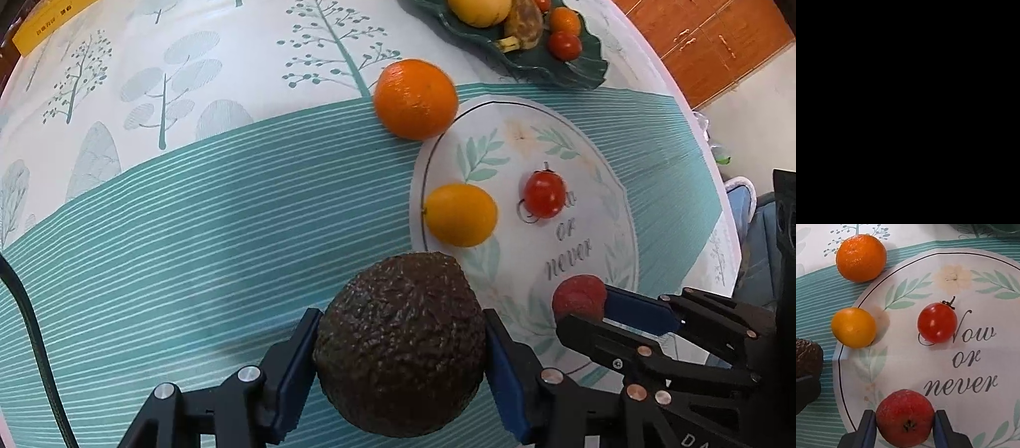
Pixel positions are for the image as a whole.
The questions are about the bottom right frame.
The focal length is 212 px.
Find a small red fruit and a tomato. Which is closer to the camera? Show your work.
Small red fruit: pixel (905, 417), depth: about 11.0 cm
Tomato: pixel (937, 322), depth: about 13.9 cm
Comparison: 11.0 < 13.9
Answer: small red fruit
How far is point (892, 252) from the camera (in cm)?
19.1
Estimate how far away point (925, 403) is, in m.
0.117
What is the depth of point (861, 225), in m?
0.217
